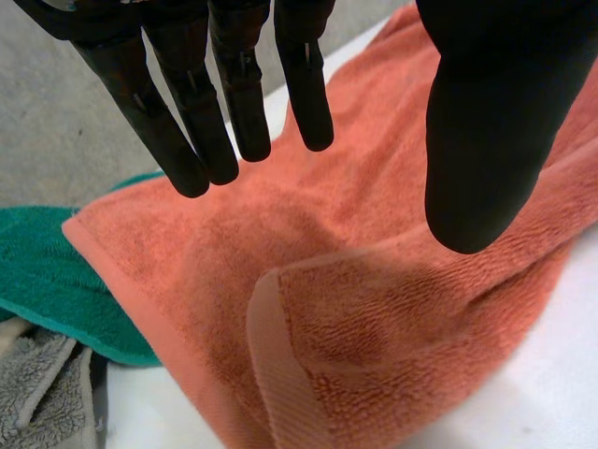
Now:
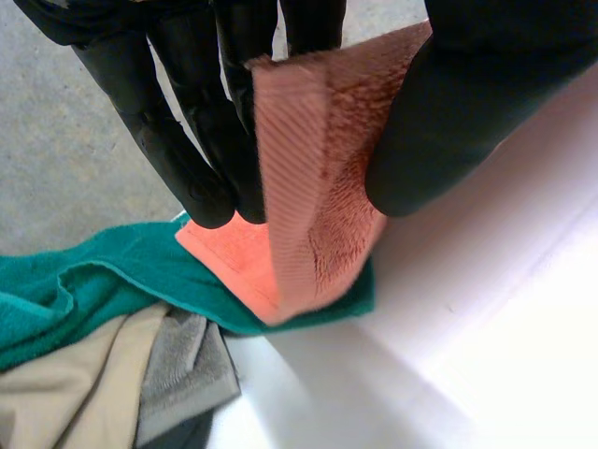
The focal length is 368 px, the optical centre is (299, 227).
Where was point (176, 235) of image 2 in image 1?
[62, 224]
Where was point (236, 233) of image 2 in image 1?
[140, 225]
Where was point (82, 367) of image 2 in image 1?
out of view
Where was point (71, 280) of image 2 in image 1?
out of view
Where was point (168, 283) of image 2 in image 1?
[31, 290]
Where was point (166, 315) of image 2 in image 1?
[23, 335]
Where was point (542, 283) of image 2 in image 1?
[546, 318]
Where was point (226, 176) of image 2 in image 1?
moved
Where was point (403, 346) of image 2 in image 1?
hidden
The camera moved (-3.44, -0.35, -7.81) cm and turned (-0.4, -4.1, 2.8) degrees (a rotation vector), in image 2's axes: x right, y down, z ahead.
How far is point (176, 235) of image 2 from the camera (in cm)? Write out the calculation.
In image 1: (62, 224)
Lens distortion: small
Without the rotation = (62, 224) rotated by (0.4, 4.1, -2.8) degrees = (98, 232)
Shift in x = 98 - 176 = -78 px
Pixels from centre = 98 - 299 = -201 px
Depth = (focal length * move right - pixels from centre * move ahead) / shift = (368 * (-3.44) - (-201) * (-7.81)) / (-78) = (-1265.92 - 1569.81) / (-78) = -2835.73 / (-78) = 36.4 cm
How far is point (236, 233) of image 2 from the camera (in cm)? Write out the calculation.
In image 1: (140, 225)
Lens distortion: small
Without the rotation = (140, 225) rotated by (0.4, 4.1, -2.8) degrees = (170, 229)
Shift in x = 170 - 236 = -66 px
Pixels from centre = 170 - 299 = -129 px
Depth = (focal length * move right - pixels from centre * move ahead) / shift = (368 * (-3.44) - (-129) * (-7.81)) / (-66) = (-1265.92 - 1007.49) / (-66) = -2273.41 / (-66) = 34.4 cm
